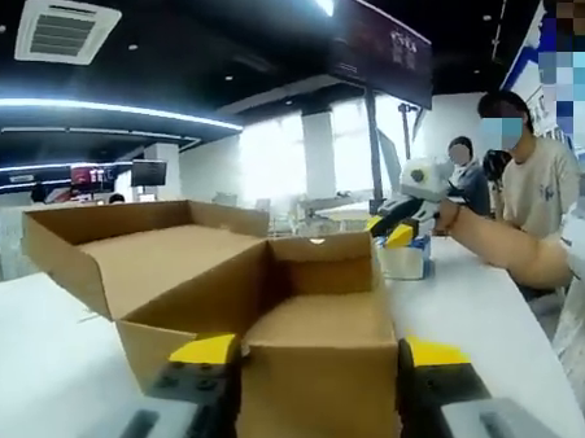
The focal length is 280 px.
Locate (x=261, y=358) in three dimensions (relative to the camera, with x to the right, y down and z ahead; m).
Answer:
(-0.014, 0.059, 0.104)

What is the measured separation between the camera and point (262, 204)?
480.8 cm

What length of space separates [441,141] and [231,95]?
3658 millimetres

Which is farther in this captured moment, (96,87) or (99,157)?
(99,157)

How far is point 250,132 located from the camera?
5393mm

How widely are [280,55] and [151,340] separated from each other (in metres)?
3.713

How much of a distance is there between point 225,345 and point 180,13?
2.848m

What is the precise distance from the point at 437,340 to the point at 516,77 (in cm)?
433.2

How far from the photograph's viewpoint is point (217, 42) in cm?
252.9

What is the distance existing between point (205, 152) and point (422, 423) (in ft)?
20.464

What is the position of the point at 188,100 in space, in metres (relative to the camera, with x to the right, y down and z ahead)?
(-1.697, -1.897, 3.884)

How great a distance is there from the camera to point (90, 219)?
0.772 ft

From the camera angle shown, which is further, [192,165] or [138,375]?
[192,165]

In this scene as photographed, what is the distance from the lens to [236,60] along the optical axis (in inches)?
119.72

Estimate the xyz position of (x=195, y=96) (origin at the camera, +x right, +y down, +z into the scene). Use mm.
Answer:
(-1565, -1925, 3823)

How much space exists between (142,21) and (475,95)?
5.162 m

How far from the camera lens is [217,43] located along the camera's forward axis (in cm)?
255.4

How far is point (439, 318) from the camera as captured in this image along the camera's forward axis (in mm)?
277

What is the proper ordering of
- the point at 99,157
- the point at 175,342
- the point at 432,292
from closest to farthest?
1. the point at 175,342
2. the point at 432,292
3. the point at 99,157

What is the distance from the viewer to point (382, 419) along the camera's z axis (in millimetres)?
96

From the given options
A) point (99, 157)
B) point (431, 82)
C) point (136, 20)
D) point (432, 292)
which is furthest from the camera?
point (99, 157)

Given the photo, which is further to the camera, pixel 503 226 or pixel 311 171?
pixel 311 171

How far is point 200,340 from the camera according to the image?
4.58 inches
